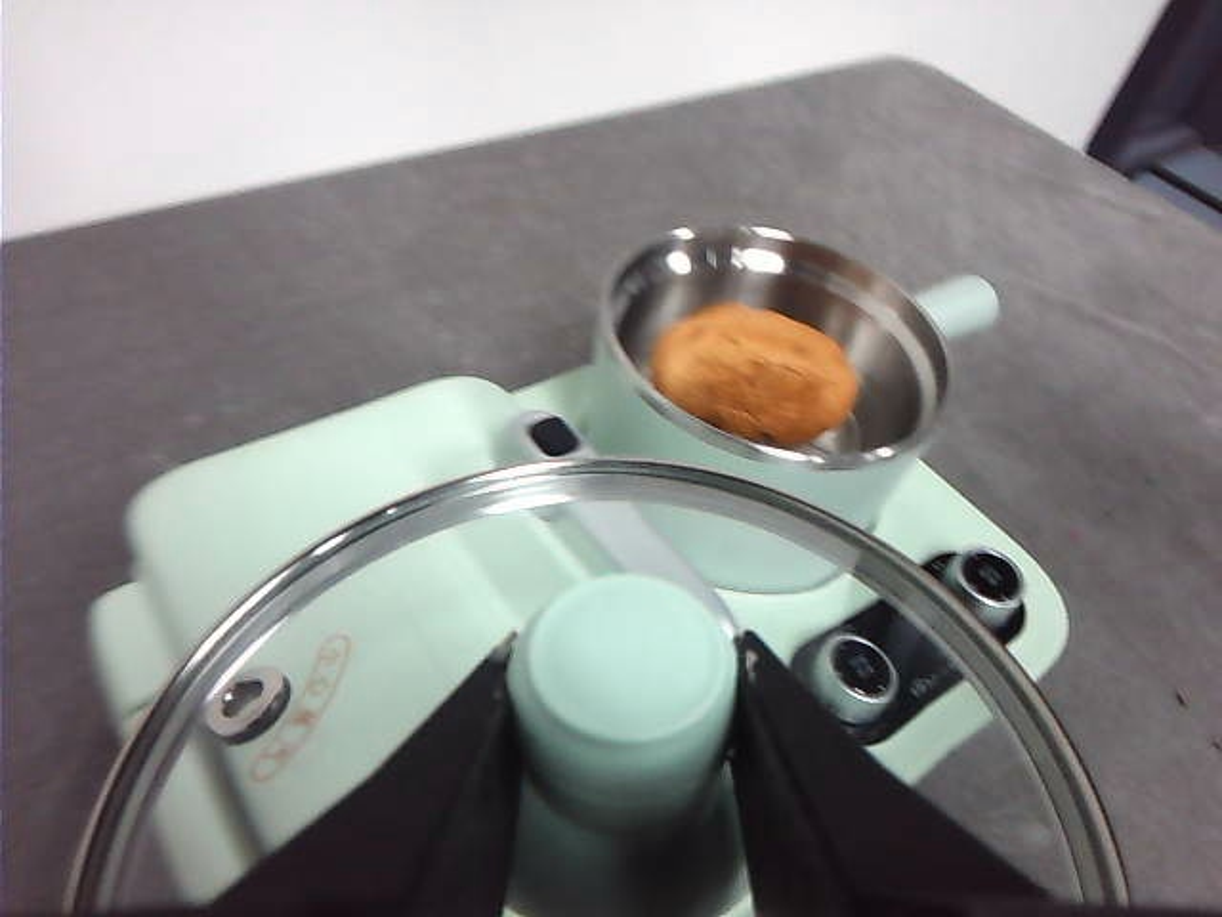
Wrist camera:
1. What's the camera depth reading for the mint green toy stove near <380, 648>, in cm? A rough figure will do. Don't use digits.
Thirty-one centimetres.
